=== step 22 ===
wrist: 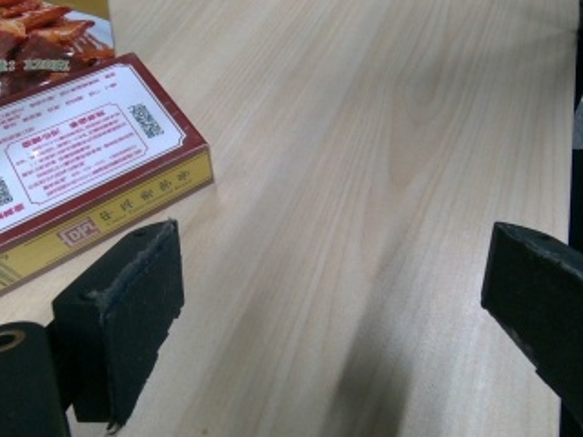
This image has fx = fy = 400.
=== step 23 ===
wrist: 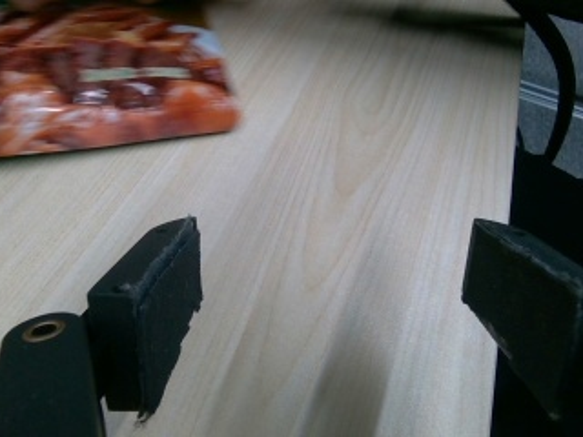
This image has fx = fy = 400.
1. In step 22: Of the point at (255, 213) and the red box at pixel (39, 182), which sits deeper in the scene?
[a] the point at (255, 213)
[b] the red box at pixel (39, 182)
a
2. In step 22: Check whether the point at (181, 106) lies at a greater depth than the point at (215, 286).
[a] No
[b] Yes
b
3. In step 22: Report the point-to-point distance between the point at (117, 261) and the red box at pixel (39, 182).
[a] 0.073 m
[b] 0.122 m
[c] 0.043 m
a
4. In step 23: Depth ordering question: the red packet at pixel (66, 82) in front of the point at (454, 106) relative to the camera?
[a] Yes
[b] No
a
